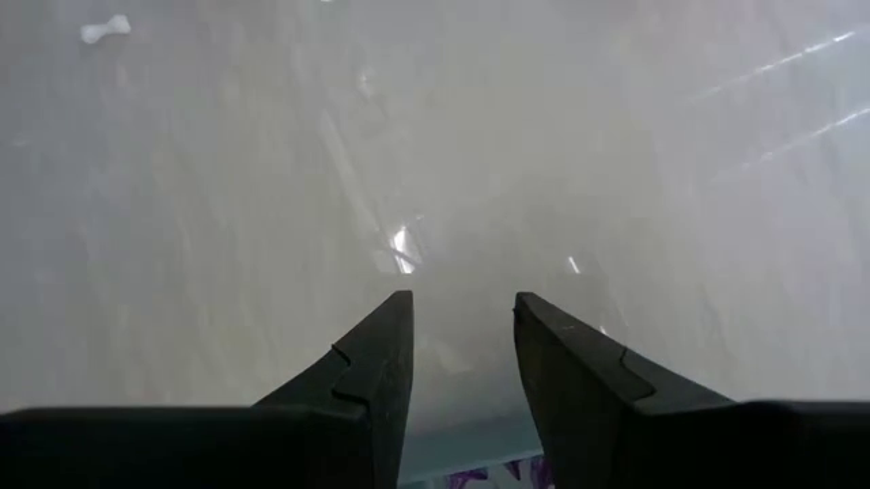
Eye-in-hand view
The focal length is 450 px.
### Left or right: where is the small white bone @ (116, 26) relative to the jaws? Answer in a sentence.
To bring the tool in line with the small white bone @ (116, 26), nudge it left.

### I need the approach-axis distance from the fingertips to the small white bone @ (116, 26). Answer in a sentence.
The approach-axis offset between the TCP and the small white bone @ (116, 26) is 15.9 cm.

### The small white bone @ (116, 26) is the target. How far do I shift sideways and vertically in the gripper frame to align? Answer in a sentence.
The sideways and vertical offset from the gripper's axis to the small white bone @ (116, 26) is 17.7 cm to the left and 8.1 cm up.

